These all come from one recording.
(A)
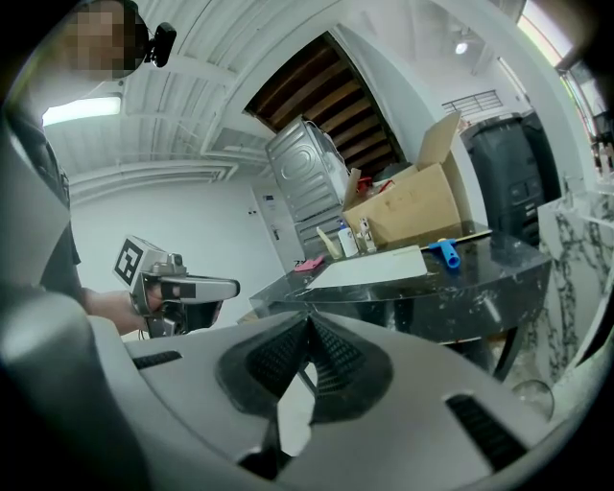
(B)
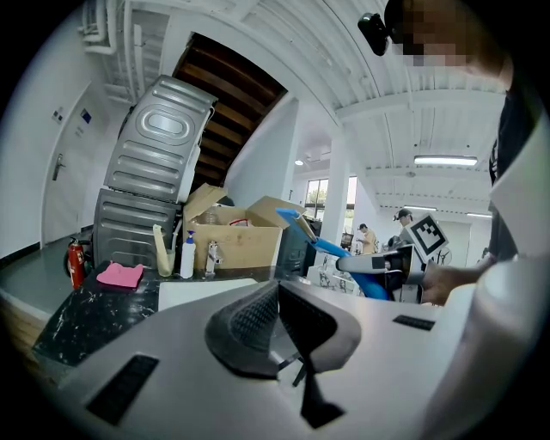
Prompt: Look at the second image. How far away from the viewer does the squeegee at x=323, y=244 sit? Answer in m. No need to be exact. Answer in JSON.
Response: {"answer_m": 0.2}

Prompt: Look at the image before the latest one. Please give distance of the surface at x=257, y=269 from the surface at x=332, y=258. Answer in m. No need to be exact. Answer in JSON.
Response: {"answer_m": 1.9}

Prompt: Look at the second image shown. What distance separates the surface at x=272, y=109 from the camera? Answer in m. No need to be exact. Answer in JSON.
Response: {"answer_m": 1.6}

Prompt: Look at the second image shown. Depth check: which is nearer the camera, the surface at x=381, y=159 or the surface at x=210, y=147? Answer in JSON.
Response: {"answer": "surface at x=210, y=147"}

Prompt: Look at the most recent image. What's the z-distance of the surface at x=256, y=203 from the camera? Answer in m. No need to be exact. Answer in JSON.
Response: {"answer_m": 1.3}

